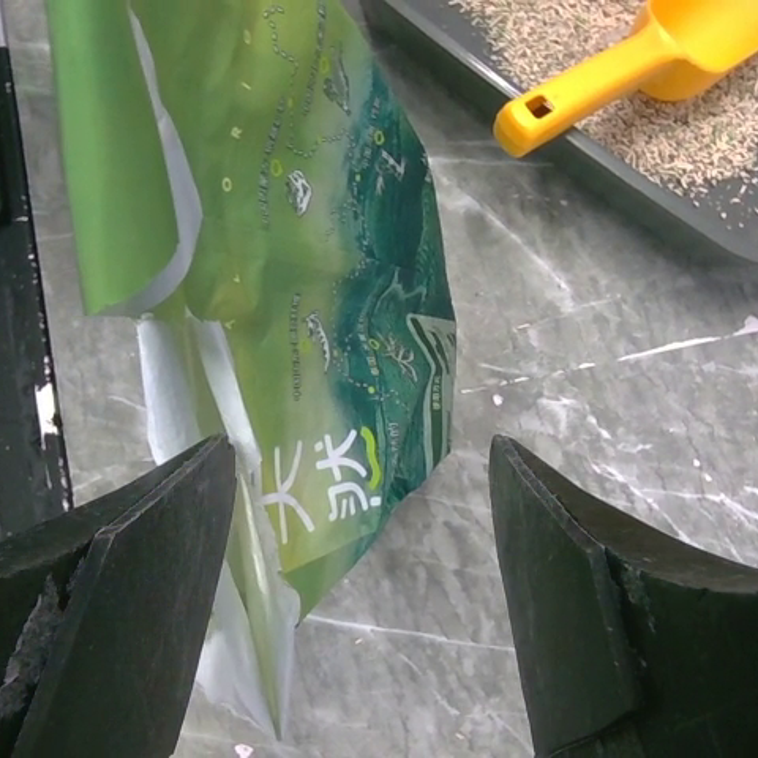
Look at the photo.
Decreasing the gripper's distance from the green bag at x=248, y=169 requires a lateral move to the left.
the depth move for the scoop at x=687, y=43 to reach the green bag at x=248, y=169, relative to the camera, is closer
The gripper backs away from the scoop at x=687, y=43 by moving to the left.
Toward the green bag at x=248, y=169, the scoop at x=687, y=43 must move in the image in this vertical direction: down.
